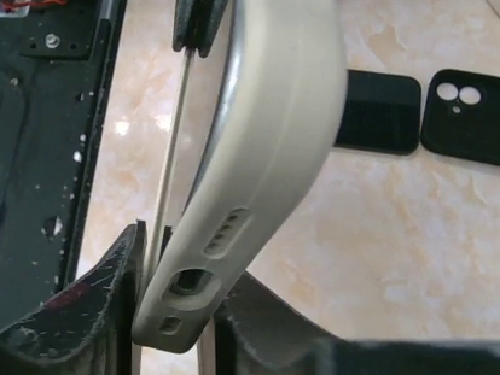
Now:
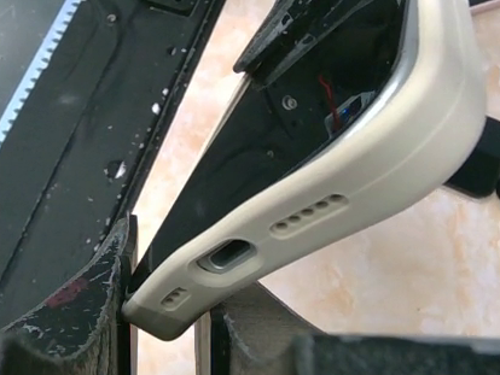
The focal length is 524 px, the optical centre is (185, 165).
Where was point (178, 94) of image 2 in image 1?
[96, 137]
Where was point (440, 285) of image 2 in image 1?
[393, 249]
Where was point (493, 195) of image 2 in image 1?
[420, 148]
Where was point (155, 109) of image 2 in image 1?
[77, 157]
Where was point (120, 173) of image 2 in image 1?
[57, 228]
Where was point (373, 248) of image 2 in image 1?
[320, 232]
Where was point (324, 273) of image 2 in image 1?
[278, 270]
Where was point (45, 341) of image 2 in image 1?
on the gripper
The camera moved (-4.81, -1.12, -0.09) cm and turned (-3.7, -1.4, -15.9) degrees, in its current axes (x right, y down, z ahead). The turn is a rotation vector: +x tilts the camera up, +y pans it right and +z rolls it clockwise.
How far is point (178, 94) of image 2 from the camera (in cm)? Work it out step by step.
In image 1: (96, 137)
Lens distortion: small
Without the rotation = (96, 137) rotated by (3.7, 1.4, 15.9) degrees = (124, 82)
Shift in x = 124 - 178 = -54 px
Pixels from centre = 124 - 185 = -61 px
Depth = (focal length · move right - pixels from centre · move ahead) / shift = (524 · (-4.81) - (-61) · (-0.09)) / (-54) = (-2520.44 - 5.49) / (-54) = -2525.93 / (-54) = 46.8 cm
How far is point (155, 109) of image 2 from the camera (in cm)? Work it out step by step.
In image 1: (77, 157)
Lens distortion: small
Without the rotation = (77, 157) rotated by (3.7, 1.4, 15.9) degrees = (101, 96)
Shift in x = 101 - 155 = -54 px
Pixels from centre = 101 - 185 = -84 px
Depth = (focal length · move right - pixels from centre · move ahead) / shift = (524 · (-4.81) - (-84) · (-0.09)) / (-54) = (-2520.44 - 7.56) / (-54) = -2528 / (-54) = 46.8 cm
